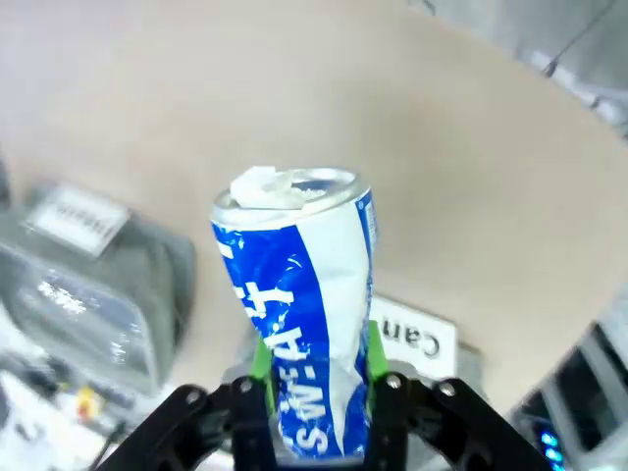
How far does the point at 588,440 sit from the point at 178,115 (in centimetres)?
161.3

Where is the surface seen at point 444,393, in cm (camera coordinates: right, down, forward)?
(4.0, 4.6, 9.5)

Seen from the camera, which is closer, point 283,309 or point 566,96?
point 283,309

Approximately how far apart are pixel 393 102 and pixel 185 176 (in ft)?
0.719

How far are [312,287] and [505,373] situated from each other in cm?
43.6

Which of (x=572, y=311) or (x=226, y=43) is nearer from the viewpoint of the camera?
(x=226, y=43)

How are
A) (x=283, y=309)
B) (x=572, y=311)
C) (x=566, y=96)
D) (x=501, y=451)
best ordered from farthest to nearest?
1. (x=572, y=311)
2. (x=566, y=96)
3. (x=283, y=309)
4. (x=501, y=451)

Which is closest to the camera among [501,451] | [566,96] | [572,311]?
[501,451]

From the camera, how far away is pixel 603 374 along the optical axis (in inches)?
37.61

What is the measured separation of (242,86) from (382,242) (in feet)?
0.666

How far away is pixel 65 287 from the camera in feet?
1.425

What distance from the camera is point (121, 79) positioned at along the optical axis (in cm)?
30.8

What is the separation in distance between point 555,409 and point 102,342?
5.225 ft

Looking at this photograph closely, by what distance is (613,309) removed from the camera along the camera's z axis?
1104 mm

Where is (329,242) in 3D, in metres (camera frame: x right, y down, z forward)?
(0.004, 0.000, 0.094)

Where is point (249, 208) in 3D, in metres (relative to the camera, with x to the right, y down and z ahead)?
(-0.018, -0.009, 0.097)

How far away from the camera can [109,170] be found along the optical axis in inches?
14.08

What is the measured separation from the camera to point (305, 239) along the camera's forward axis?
0.092m

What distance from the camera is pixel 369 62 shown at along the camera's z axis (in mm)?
274

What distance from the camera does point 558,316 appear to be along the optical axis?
14.04 inches

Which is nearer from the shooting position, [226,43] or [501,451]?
[501,451]

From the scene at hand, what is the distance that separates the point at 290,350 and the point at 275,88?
0.842 ft

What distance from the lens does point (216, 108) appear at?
1.023 ft
